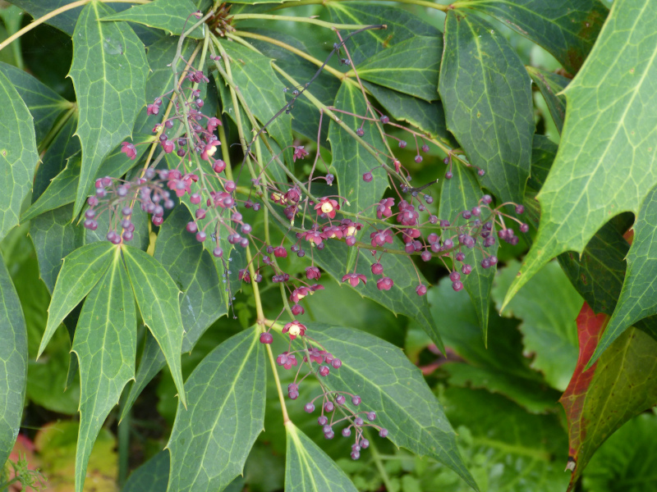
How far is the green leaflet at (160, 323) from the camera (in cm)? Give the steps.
Edges: (135, 248), (185, 406)
Actual size ~ 7.4 cm
Size in the image = sqrt((185 - 135)**2 + (406 - 248)**2) = 166 px
Focal length ~ 2200 px
Depth = focal length * actual size / size in the image = 2200 * 7.4 / 166 = 98.1 cm
